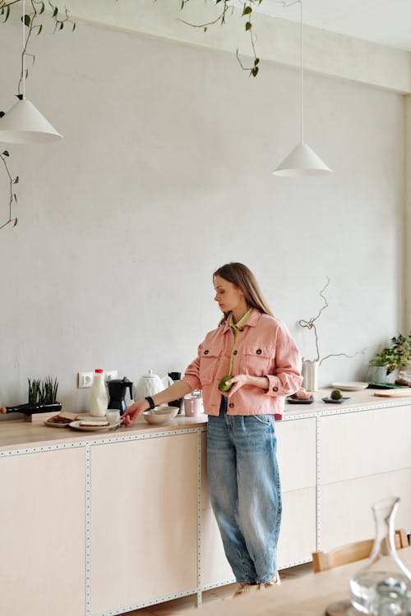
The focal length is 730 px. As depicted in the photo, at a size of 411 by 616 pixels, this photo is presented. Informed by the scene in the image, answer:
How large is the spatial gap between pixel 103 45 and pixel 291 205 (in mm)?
1444

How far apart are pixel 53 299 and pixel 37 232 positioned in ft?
1.08

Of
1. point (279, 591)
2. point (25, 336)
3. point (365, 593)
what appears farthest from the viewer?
point (25, 336)

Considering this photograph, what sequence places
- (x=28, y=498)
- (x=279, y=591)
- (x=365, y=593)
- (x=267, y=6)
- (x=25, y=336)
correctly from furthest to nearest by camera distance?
(x=267, y=6) > (x=25, y=336) > (x=28, y=498) > (x=279, y=591) > (x=365, y=593)

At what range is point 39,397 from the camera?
338 cm

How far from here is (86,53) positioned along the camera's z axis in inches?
142

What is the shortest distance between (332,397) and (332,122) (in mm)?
1799

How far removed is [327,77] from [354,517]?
2.64 m

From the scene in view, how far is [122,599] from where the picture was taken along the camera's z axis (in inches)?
121

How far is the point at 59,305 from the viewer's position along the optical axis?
3520 mm

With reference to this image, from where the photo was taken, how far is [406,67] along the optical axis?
192 inches

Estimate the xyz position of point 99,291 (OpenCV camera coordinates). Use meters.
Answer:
(-0.53, -0.08, 3.64)

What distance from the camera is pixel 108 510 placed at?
3.03 meters

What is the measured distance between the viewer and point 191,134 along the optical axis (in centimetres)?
396

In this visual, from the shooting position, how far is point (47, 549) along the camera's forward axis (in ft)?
9.37

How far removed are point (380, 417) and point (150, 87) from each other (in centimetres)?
214

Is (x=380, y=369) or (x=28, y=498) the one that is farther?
(x=380, y=369)

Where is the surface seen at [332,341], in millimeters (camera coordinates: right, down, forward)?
(799, 210, 4578)

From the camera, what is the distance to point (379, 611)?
1.36 m

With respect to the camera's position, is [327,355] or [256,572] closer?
[256,572]

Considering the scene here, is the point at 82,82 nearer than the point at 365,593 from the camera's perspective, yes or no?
No

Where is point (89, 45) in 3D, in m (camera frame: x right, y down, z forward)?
(-0.58, -1.30, 3.61)

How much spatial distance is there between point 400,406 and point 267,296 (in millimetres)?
973
